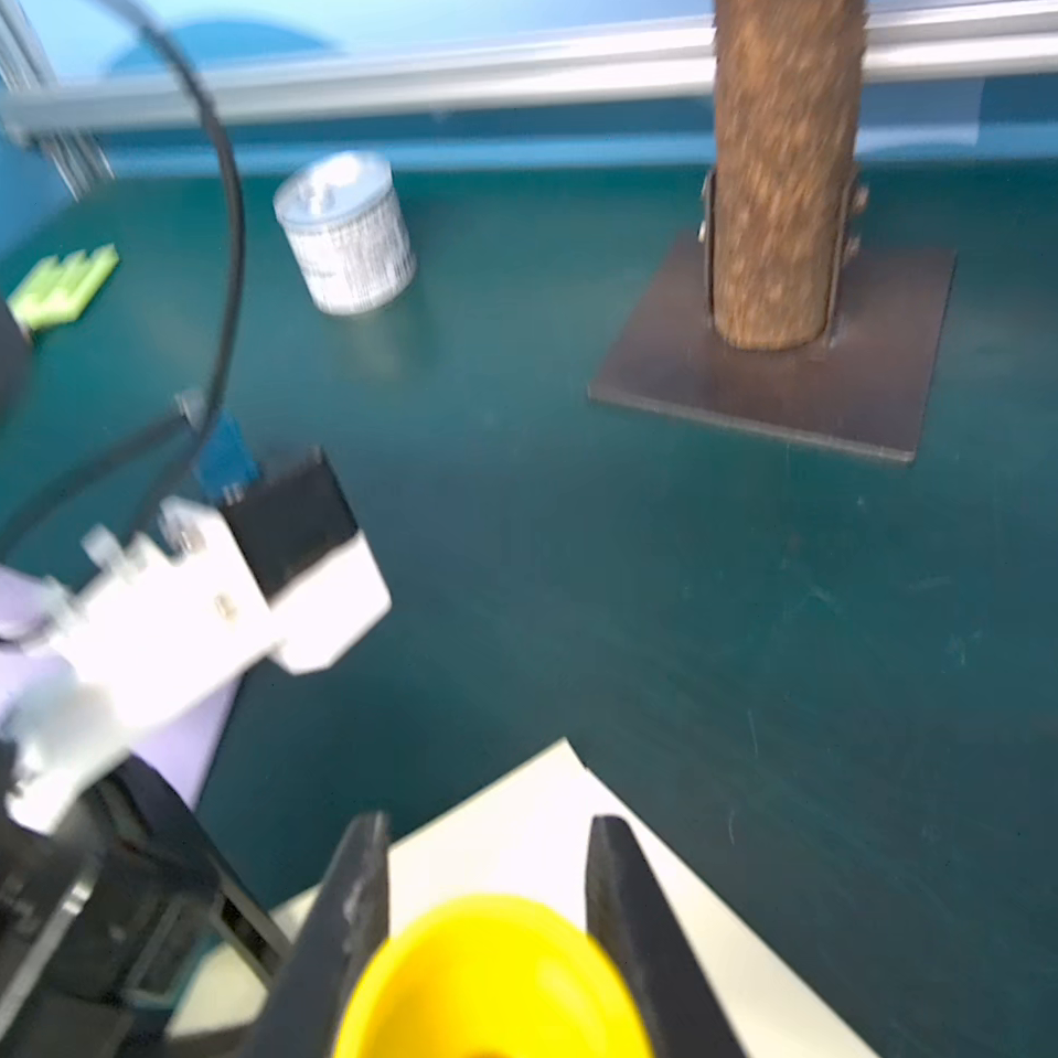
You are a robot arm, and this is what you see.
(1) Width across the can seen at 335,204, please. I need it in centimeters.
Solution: 7.0 cm
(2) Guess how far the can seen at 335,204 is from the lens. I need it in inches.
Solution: 18.2 in
